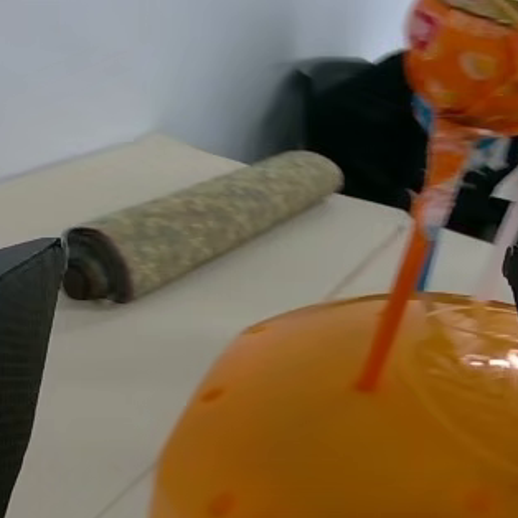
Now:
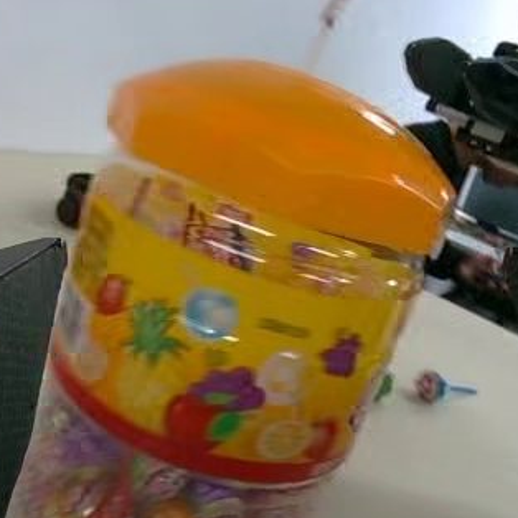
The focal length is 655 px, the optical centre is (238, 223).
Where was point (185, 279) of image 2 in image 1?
out of view
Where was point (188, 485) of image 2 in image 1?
out of view
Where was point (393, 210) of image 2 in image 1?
out of view
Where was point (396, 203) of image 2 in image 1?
out of view
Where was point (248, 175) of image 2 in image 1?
out of view
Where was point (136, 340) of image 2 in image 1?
out of view
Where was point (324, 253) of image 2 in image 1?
out of view
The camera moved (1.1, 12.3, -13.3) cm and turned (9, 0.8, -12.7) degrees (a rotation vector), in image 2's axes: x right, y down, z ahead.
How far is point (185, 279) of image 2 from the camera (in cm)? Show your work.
In image 1: out of view, so can't triangulate
Estimated depth ≈ 19.6 cm
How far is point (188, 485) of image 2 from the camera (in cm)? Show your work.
In image 1: out of view, so can't triangulate
Estimated depth ≈ 21.4 cm
